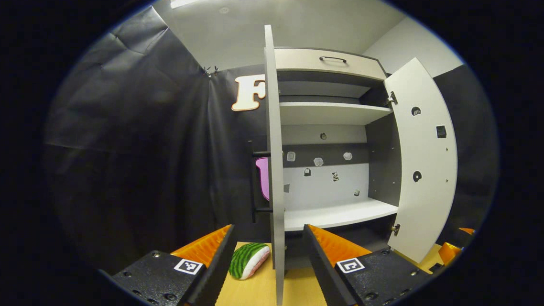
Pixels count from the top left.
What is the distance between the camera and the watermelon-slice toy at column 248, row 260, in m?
0.471
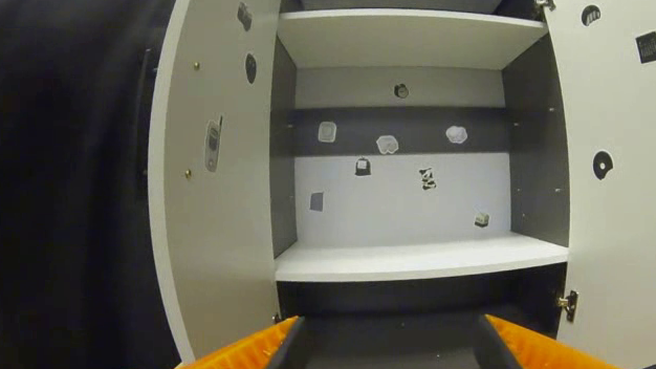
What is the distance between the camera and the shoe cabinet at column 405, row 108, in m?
0.723
